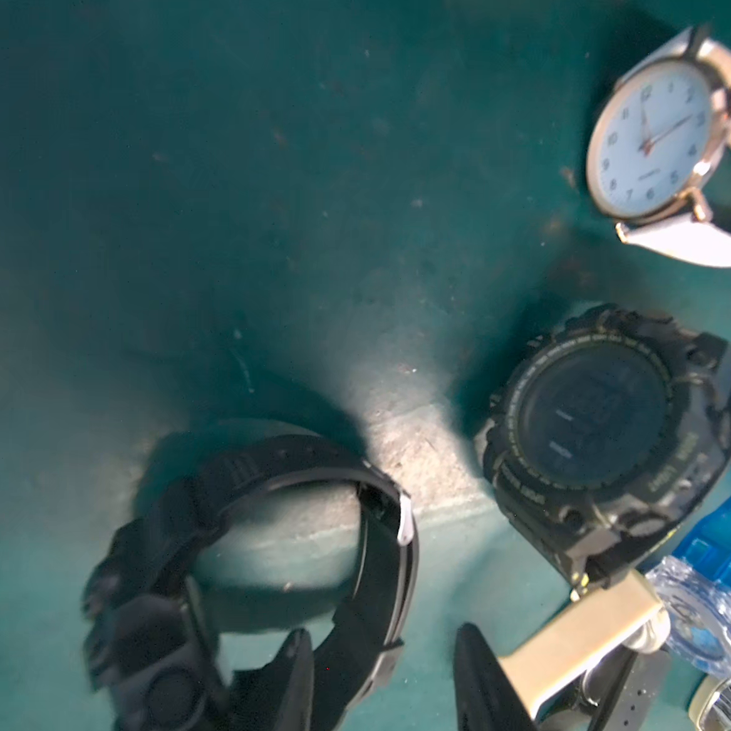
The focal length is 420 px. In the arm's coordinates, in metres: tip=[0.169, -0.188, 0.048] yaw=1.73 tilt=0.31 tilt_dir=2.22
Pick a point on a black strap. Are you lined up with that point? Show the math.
Black strap: pixel (158, 546)
Going straight down, the gripper lands at: (352, 524)
Error right in the picture ~ -0.045 m
Error up in the picture ~ 0.021 m (as if seen from straight overhead; perspective puts the point's pixel below the landing spot)
Picture right, in the arm's axes = (cos(yaw), sin(yaw)) = (cos(1.73), sin(1.73)) = (-0.159, 0.987)
Picture up, in the arm's axes = (-sin(yaw), cos(yaw)) = (-0.987, -0.159)
Move = error right * picture right + error up * picture up = -0.045 * (-0.159, 0.987) + 0.021 * (-0.987, -0.159) = (-0.014, -0.048) m
Goal = tip + move = (0.169, -0.188) + (-0.014, -0.048) = (0.155, -0.236) m
Distance to move = sqrt((-0.014)**2 + (-0.048)**2) = 0.050 m
Lined up (within 0.02 m)? 0.050 >= 0.02, so no
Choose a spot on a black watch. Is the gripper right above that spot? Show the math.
Black watch: pixel (621, 410)
Going straight down, the gripper lands at: (352, 524)
Error right in the picture ~ 0.055 m
Error up in the picture ~ 0.043 m
Picture right, in the arm's axes = (cos(yaw), sin(yaw)) = (cos(1.73), sin(1.73)) = (-0.159, 0.987)
Picture up, in the arm's axes = (-sin(yaw), cos(yaw)) = (-0.987, -0.159)
Move = error right * picture right + error up * picture up = 0.055 * (-0.159, 0.987) + 0.043 * (-0.987, -0.159) = (-0.051, 0.047) m
Goal = tip + move = (0.169, -0.188) + (-0.051, 0.047) = (0.118, -0.141) m
Distance to move = sqrt((-0.051)**2 + 0.047**2) = 0.069 m
Lined up (within 0.02 m)? 0.069 >= 0.02, so no
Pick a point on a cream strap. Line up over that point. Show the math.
Cream strap: pixel (709, 716)
Going straight down, the gripper lands at: (352, 524)
Error right in the picture ~ 0.171 m
Error up in the picture ~ -0.131 m
Picture right, in the arm's axes = (cos(yaw), sin(yaw)) = (cos(1.73), sin(1.73)) = (-0.159, 0.987)
Picture up, in the arm's axes = (-sin(yaw), cos(yaw)) = (-0.987, -0.159)
Move = error right * picture right + error up * picture up = 0.171 * (-0.159, 0.987) + (-0.131) * (-0.987, -0.159) = (0.102, 0.190) m
Goal = tip + move = (0.169, -0.188) + (0.102, 0.190) = (0.271, 0.002) m
Distance to move = sqrt(0.102**2 + 0.190**2) = 0.216 m
Lined up before moving (within 0.02 m)? 0.216 >= 0.02, so no
